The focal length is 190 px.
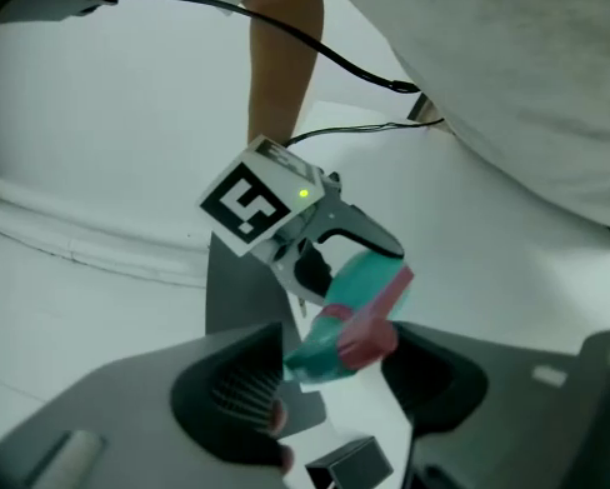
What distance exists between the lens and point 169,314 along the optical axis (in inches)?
23.33

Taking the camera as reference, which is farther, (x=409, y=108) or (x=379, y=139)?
(x=409, y=108)

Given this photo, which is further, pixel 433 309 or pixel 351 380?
pixel 351 380

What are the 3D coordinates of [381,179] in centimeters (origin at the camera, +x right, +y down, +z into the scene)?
(16.0, -13.6, 35.9)

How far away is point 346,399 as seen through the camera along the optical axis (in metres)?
0.327

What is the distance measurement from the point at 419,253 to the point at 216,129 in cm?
82.5

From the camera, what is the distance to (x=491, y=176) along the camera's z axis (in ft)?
0.602

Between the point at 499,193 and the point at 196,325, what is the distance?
867 millimetres

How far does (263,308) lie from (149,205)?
0.711m

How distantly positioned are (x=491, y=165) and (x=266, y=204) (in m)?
0.313

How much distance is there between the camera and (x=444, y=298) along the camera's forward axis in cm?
22.6

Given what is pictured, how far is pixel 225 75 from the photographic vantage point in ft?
1.799

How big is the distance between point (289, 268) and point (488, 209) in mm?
276

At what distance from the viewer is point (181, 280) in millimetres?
688

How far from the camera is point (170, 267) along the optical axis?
2.103 feet

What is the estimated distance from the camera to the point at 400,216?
0.311 metres

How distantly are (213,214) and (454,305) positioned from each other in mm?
306

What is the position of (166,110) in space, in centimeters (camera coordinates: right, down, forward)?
(-55.4, -50.4, 55.5)

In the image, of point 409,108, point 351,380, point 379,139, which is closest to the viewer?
point 351,380

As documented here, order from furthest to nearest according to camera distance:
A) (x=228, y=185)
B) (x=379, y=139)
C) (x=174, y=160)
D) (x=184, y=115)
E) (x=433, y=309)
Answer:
1. (x=174, y=160)
2. (x=184, y=115)
3. (x=379, y=139)
4. (x=433, y=309)
5. (x=228, y=185)

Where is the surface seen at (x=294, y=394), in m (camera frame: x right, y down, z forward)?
(-0.029, 0.320, 0.350)

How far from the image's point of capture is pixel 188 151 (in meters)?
0.671
